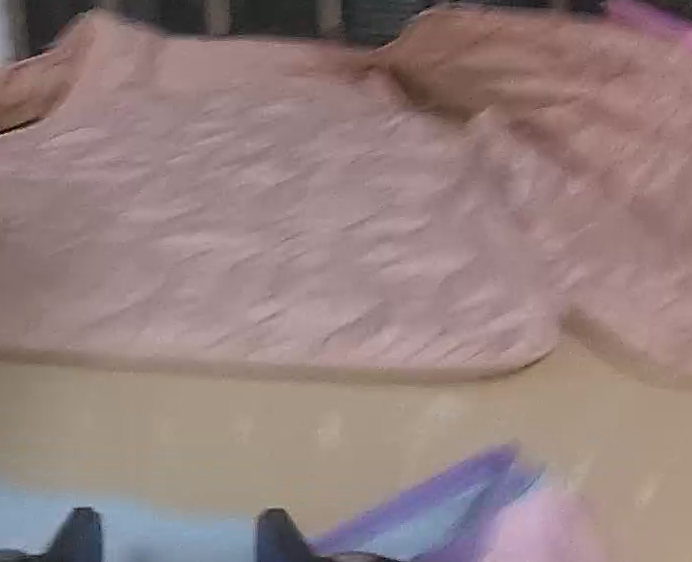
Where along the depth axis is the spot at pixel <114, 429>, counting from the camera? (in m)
around 0.298 m
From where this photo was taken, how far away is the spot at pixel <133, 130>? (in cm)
around 63.8 cm
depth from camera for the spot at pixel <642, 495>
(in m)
around 0.278 m
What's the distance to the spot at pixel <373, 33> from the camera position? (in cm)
around 83.4 cm
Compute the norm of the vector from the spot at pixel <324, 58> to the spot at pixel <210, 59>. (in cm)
around 12.6 cm
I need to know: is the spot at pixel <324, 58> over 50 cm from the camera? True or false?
true
